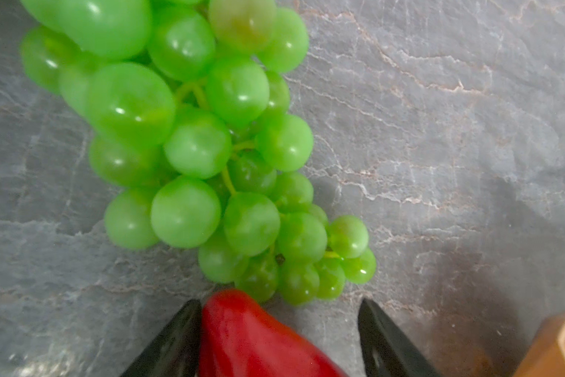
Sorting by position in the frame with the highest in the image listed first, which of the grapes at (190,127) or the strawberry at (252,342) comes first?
The grapes
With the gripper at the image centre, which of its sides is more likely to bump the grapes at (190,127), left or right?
Left
